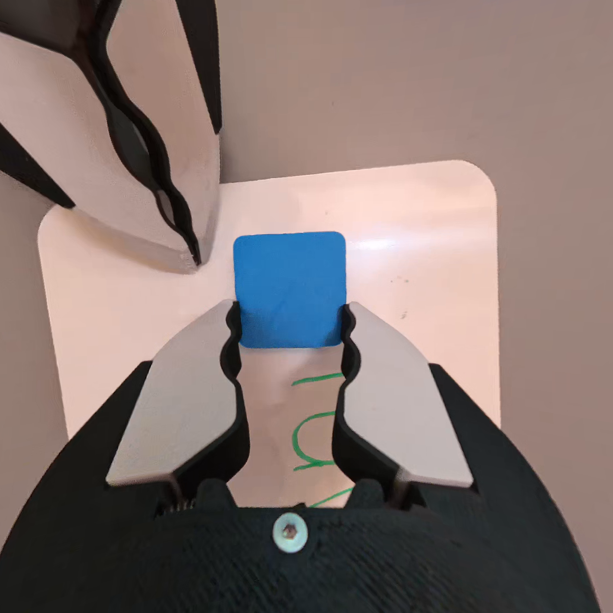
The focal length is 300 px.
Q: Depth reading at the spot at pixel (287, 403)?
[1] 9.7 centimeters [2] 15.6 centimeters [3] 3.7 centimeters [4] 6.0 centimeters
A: 2
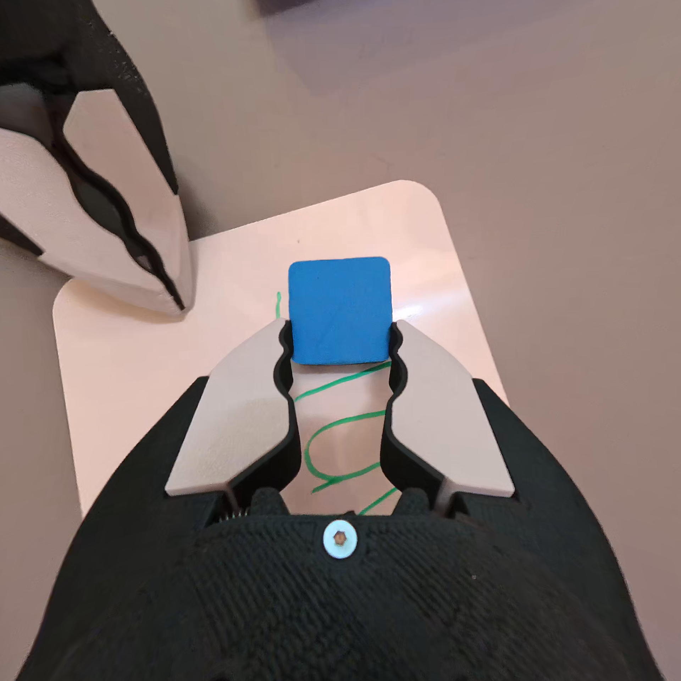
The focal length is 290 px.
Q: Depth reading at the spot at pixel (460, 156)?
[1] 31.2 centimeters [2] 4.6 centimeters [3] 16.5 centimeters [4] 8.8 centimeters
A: 3
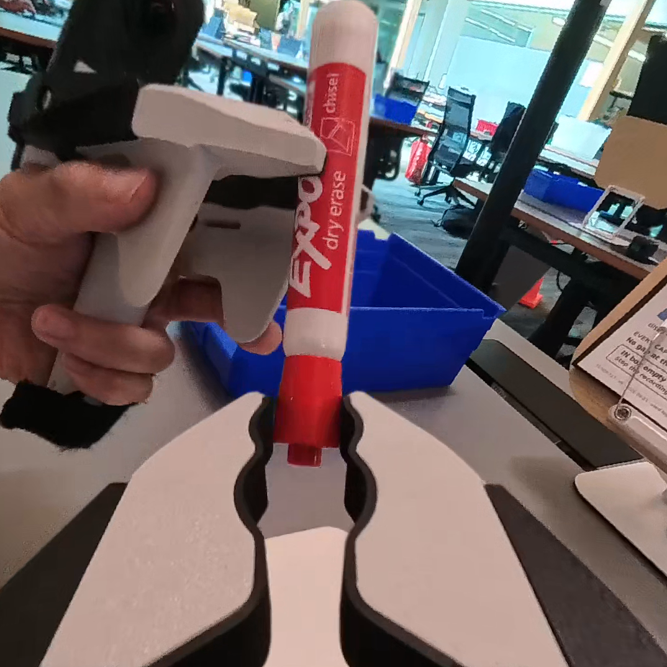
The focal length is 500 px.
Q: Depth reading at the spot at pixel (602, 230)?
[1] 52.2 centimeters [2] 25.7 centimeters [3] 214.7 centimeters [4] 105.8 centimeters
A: 3
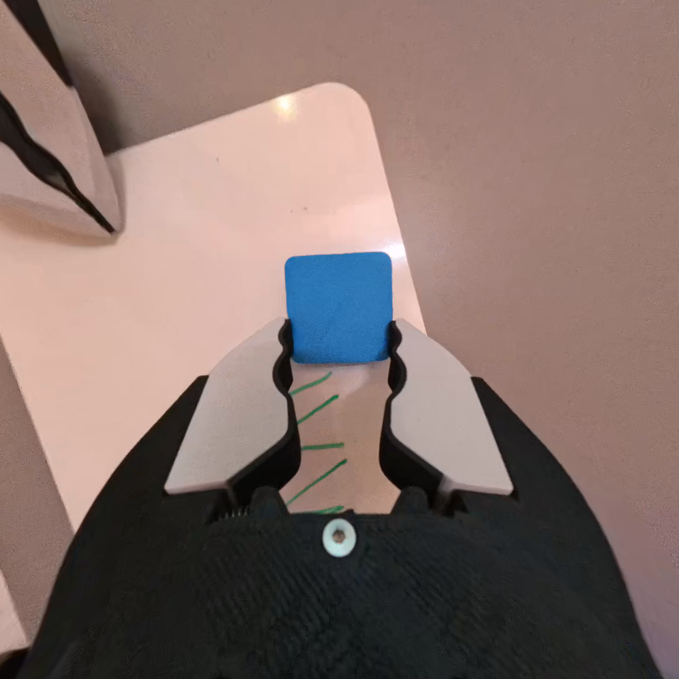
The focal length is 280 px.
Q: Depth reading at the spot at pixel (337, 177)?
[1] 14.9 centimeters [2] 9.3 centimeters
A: 1
